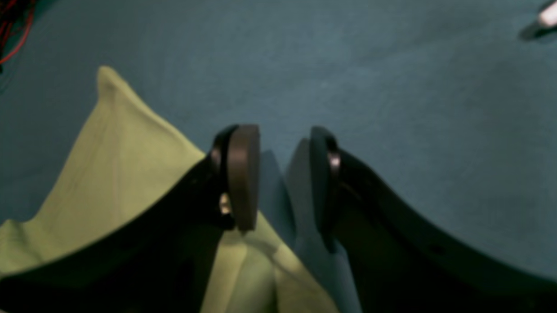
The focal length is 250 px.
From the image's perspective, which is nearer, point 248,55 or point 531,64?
point 531,64

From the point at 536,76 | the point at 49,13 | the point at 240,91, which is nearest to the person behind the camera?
the point at 536,76

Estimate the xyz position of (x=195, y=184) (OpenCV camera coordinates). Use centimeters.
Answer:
(-2.7, 0.9, 8.0)

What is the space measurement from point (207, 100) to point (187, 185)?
0.088m

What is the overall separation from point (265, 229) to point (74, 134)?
0.587 feet

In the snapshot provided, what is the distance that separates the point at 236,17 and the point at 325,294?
0.163m

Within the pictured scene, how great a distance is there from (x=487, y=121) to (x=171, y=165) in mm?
169

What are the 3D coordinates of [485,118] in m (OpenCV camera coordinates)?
(0.088, -0.016, 0.102)

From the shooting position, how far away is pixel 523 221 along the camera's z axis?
0.311 feet

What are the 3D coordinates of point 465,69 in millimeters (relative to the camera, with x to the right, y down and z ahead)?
(82, -38, 107)

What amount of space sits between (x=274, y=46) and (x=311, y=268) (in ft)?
0.402

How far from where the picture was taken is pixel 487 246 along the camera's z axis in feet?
0.321

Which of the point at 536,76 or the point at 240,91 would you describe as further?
the point at 240,91

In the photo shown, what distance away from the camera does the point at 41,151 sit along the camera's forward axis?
21.2cm

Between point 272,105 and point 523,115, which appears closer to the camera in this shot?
point 523,115

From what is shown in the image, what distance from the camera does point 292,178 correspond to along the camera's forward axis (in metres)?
0.131

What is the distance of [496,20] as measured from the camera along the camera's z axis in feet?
0.341

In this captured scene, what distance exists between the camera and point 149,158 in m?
0.166

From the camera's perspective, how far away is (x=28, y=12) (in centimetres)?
24.1

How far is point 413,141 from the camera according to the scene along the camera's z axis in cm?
11.1

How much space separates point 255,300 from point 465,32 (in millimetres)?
157

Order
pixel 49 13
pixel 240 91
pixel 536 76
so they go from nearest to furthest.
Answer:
pixel 536 76 → pixel 240 91 → pixel 49 13

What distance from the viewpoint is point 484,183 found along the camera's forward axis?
0.330ft
